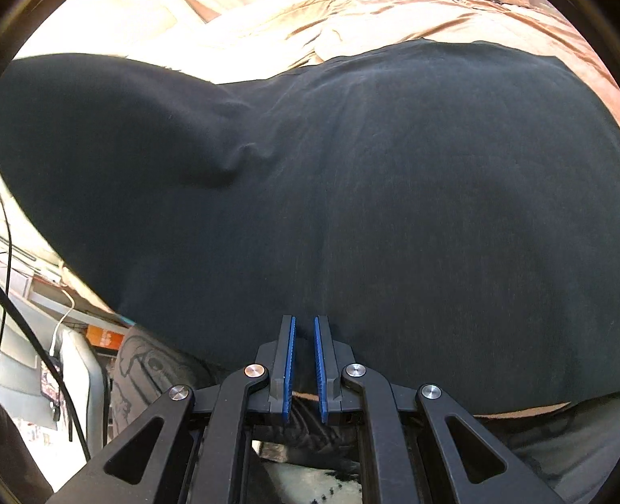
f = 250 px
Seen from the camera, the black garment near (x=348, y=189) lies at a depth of 13.5 cm.
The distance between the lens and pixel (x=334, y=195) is 13.9 cm.
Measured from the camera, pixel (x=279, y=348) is 8.9 cm away.
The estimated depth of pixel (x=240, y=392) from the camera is 6.6 cm.
